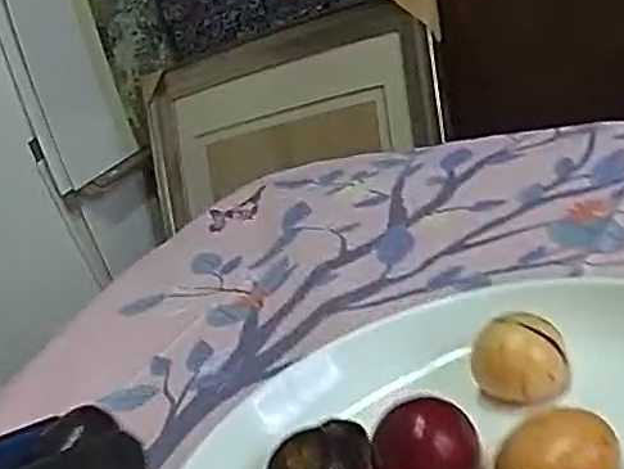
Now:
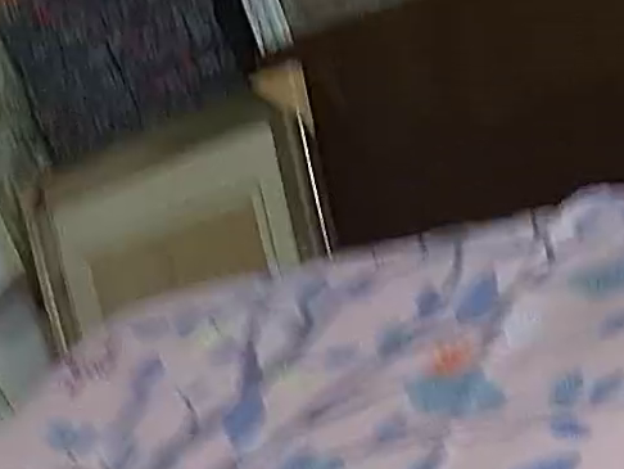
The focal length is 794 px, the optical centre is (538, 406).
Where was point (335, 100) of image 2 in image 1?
[463, 15]
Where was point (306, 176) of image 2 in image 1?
[430, 82]
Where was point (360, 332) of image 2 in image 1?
[502, 189]
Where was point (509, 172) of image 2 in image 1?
[622, 97]
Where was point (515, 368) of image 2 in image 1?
out of view
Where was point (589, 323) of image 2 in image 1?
out of view
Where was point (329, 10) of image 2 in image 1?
out of view
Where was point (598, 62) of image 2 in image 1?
out of view
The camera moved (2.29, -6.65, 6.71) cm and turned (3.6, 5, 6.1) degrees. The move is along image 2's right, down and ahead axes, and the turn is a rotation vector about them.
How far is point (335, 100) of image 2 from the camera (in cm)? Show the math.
In image 1: (463, 15)
Lens distortion: too large to triangulate
Depth by eye ≈ 107.0 cm
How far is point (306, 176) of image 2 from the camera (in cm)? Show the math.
In image 1: (430, 82)
Lens distortion: too large to triangulate
Depth by eye ≈ 110.1 cm
